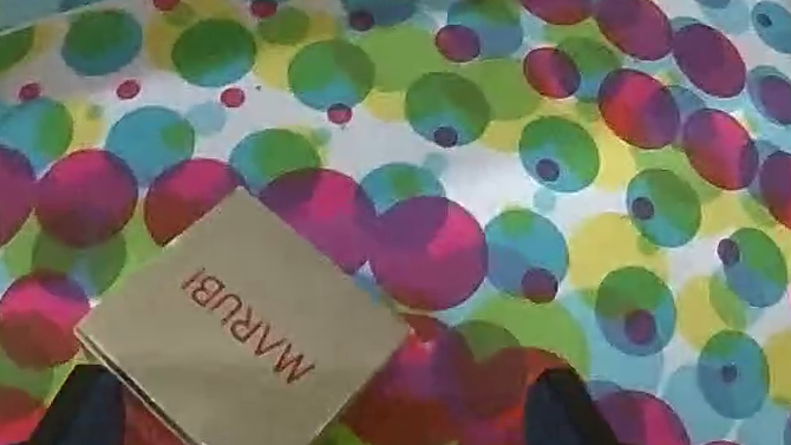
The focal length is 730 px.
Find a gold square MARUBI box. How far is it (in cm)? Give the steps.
Location: (239, 335)
Edge pixels: (157, 423), (321, 255)
Apparent size = √((321 − 157)² + (423 − 255)²) = 235 px
Real size ≈ 4.5 cm
Depth = focal length × real size ÷ apparent size = 730 × 4.5 ÷ 235 = 14.0 cm
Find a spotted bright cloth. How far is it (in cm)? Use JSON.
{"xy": [639, 128], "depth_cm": 20.3}
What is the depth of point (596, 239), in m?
0.19
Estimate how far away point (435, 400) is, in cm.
16.4
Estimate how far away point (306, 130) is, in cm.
19.6
